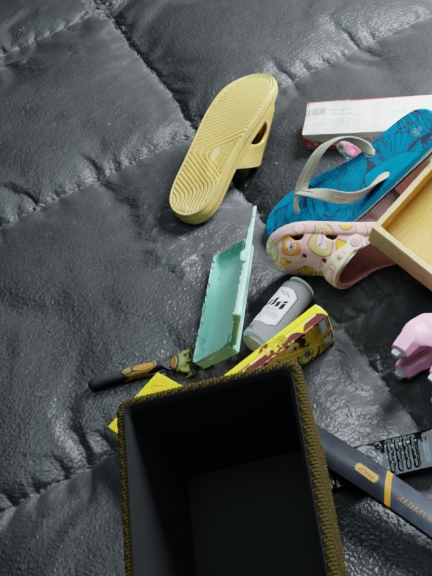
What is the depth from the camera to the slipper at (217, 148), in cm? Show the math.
Edge pixels: (262, 73), (192, 224)
Actual size across the line of sight ≈ 25.4 cm
Size in the image = √((262 − 192)² + (224 − 73)²) = 166 px
Focal length ≈ 920 px
Distance from the camera = focal length × actual size ÷ size in the image = 920 × 25.4 ÷ 166 = 140.8 cm
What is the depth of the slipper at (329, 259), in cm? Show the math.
Edge pixels: (269, 257), (389, 258)
Actual size across the line of sight ≈ 15.7 cm
Size in the image = √((389 − 269)² + (258 − 257)²) = 120 px
Distance from the camera = focal length × actual size ÷ size in the image = 920 × 15.7 ÷ 120 = 120.4 cm
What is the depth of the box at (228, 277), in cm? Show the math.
Edge pixels: (254, 205), (222, 361)
Actual size across the line of sight ≈ 20.7 cm
Size in the image = √((254 − 222)² + (361 − 205)²) = 159 px
Distance from the camera = focal length × actual size ÷ size in the image = 920 × 20.7 ÷ 159 = 119.8 cm
